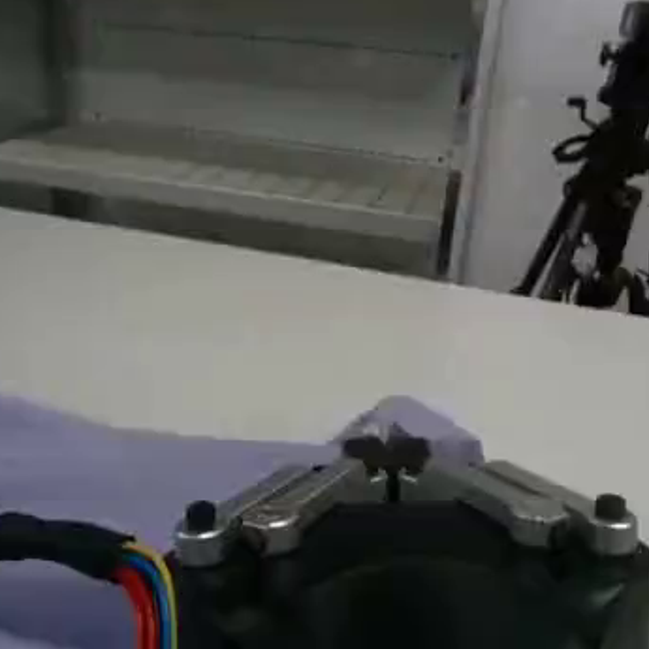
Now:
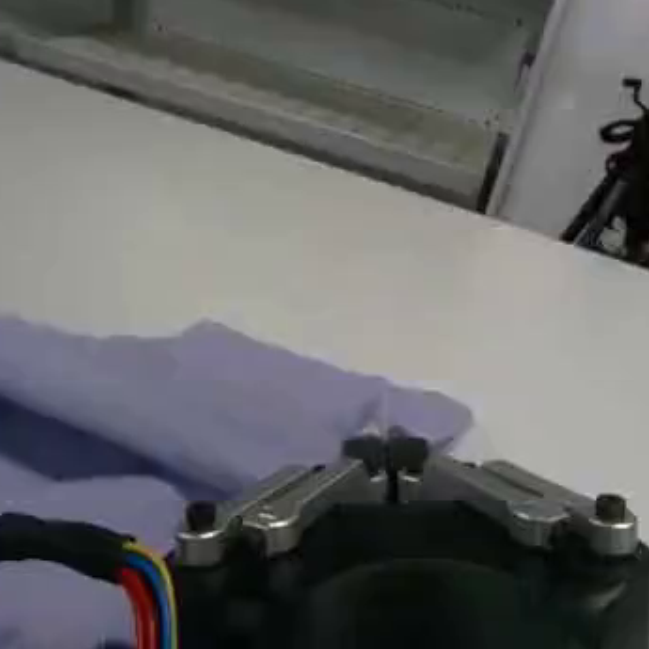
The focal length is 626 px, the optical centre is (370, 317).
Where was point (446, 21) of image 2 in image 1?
[381, 67]
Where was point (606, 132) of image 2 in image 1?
[559, 152]
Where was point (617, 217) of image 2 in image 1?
[586, 233]
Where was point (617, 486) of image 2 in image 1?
hidden
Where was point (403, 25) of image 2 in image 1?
[339, 77]
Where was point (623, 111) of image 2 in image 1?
[573, 130]
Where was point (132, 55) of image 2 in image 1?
[70, 151]
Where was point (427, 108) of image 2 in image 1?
[377, 154]
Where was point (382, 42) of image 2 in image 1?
[321, 97]
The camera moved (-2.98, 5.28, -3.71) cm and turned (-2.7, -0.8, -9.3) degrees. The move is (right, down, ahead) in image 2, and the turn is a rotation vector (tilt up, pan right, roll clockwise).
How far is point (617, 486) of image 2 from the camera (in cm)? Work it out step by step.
Same point in image 1: hidden, so can't triangulate
Depth ≈ 30.7 cm
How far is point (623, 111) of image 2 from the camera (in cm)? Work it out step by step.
Same point in image 1: (573, 130)
Lens distortion: small
Without the rotation = (573, 130) rotated by (2.7, 0.8, 9.3) degrees = (616, 133)
Shift in y = 133 − 111 = 22 px
Pixels from centre = 133 − 317 = -184 px
Depth = (focal length × move down − pixels from centre × move ahead) ÷ shift = (626 × 5.28 − (-184) × (-3.71)) ÷ 22 = (3305.28 − 682.64) ÷ 22 = 2622.64 ÷ 22 = 119.2 cm
